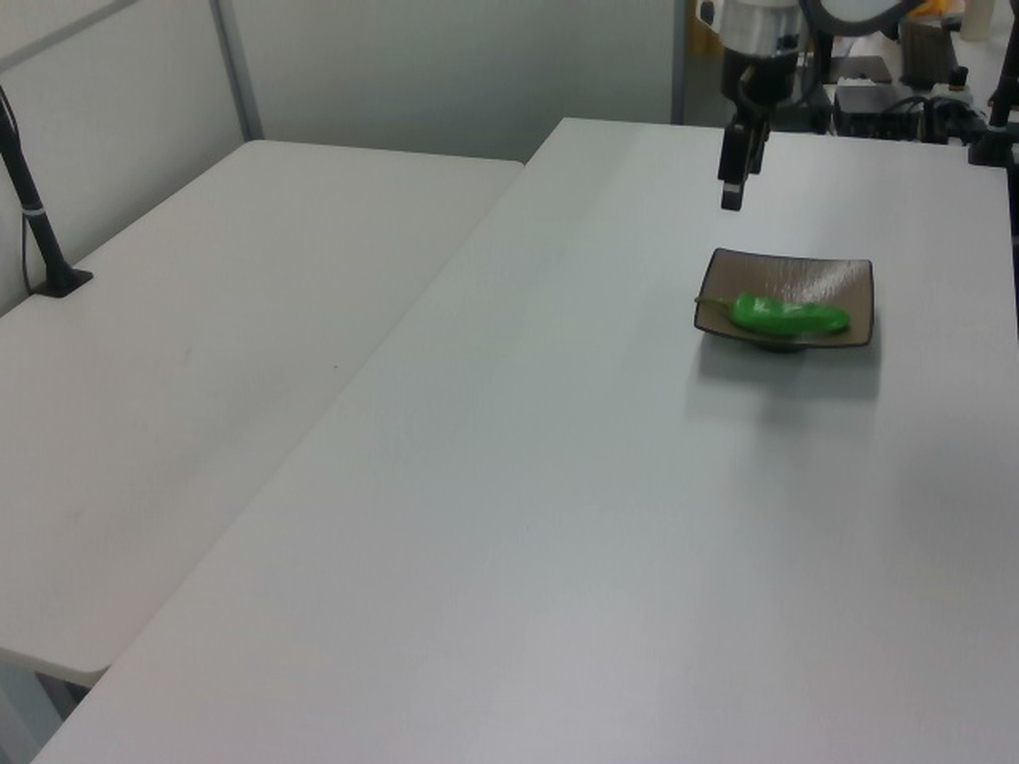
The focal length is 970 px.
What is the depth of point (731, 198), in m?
1.055
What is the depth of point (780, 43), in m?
0.955
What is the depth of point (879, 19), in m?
0.832
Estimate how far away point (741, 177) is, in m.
1.016
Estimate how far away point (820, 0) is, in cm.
83.4
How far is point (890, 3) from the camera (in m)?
0.818
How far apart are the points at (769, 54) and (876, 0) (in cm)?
15.4
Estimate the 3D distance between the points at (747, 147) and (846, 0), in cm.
19.8
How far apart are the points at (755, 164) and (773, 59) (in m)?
0.153
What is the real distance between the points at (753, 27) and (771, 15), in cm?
2.0
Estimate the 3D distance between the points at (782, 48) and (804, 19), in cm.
3.3
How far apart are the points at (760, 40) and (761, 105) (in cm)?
7.1
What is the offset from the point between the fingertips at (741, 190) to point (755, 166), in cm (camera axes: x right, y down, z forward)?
2.2, -3.2, 2.3
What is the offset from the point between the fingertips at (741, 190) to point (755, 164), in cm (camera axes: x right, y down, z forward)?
2.2, -3.4, 2.2
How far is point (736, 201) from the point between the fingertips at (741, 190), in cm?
5.8
